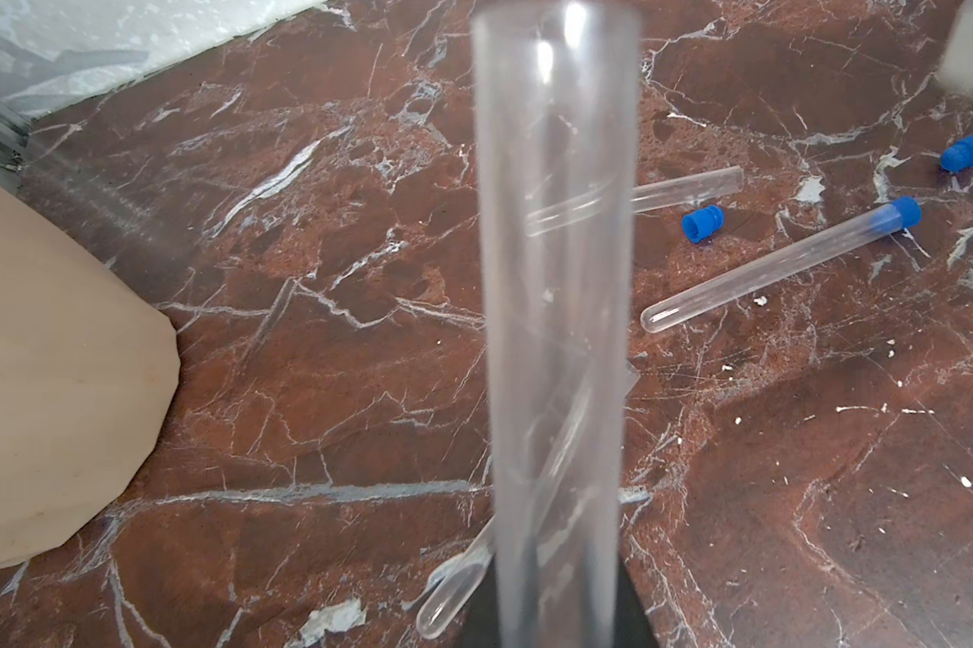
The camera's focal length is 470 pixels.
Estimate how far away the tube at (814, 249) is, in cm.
25.1
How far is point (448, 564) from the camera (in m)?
0.224
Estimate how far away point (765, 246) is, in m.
0.271
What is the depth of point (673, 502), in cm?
22.1
